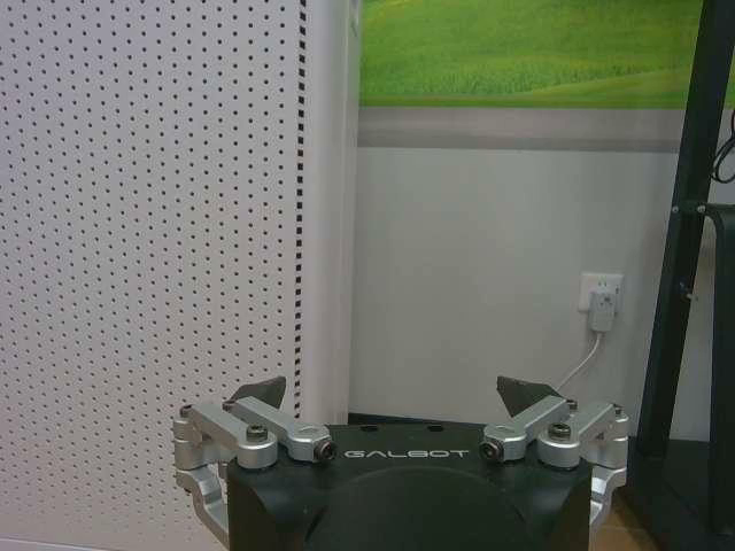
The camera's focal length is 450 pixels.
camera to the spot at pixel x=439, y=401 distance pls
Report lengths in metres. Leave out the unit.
1.092
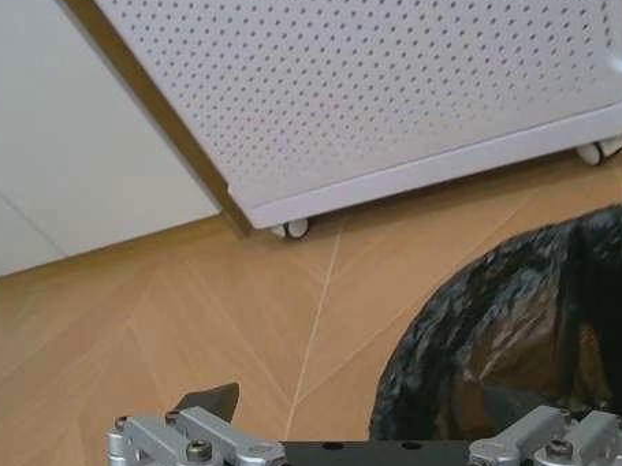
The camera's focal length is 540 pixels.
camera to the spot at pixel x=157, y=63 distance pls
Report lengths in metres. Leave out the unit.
0.742
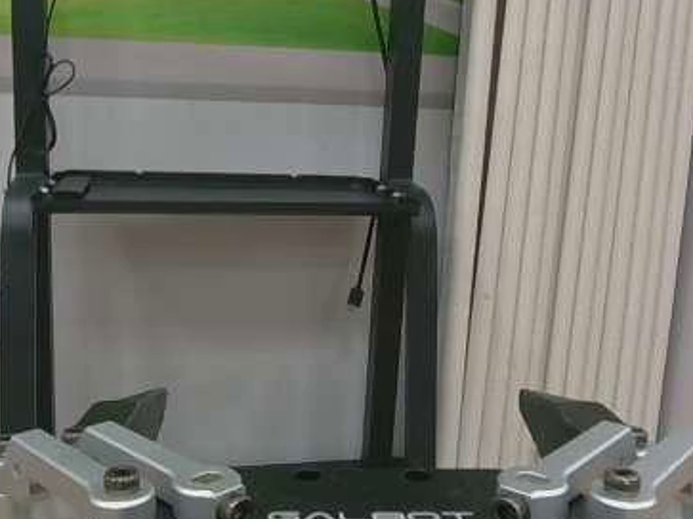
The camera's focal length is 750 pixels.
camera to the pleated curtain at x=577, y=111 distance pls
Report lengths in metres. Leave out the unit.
1.131
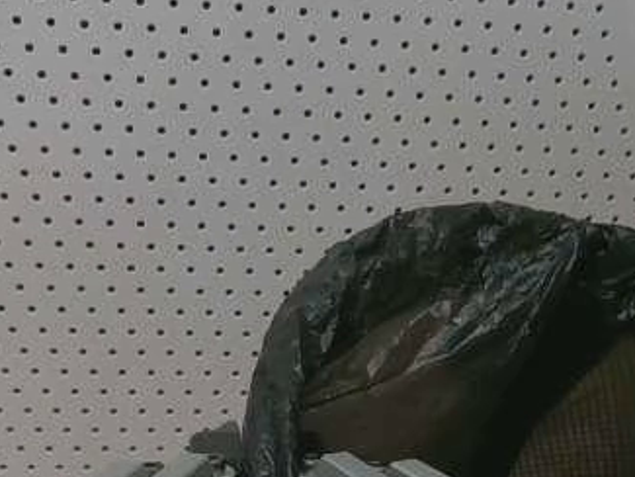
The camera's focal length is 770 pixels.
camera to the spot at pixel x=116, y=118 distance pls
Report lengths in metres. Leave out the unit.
0.450
